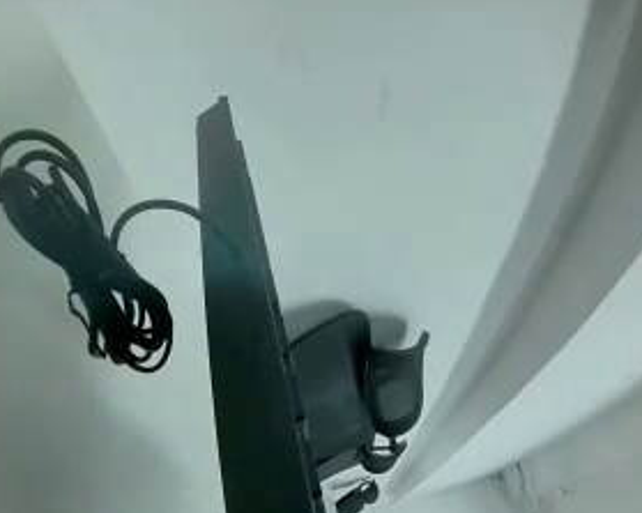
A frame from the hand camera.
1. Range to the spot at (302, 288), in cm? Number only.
66.4
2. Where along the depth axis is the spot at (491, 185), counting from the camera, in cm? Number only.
58.1
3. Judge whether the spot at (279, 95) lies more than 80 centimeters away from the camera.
No
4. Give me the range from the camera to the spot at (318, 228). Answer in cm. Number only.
57.7
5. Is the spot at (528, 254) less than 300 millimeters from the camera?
No
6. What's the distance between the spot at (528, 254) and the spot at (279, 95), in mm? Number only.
606
